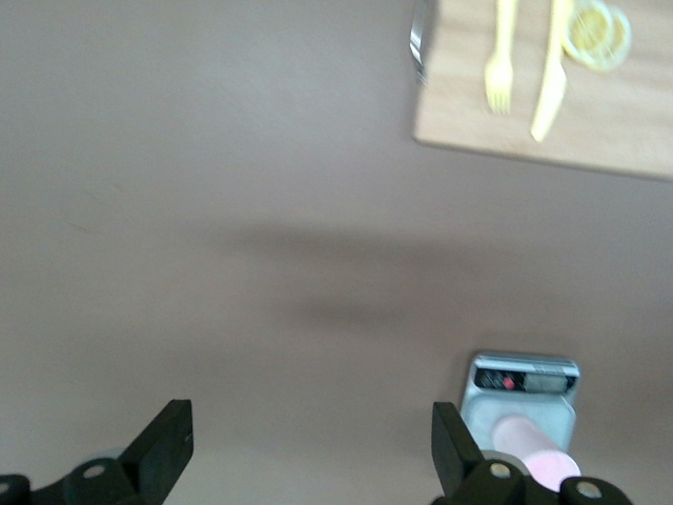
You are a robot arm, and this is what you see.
The gripper is lined up with the pink cup once it moves 222 mm to the right and 179 mm down.
The approach depth from the fingertips to the pink cup is about 303 mm.
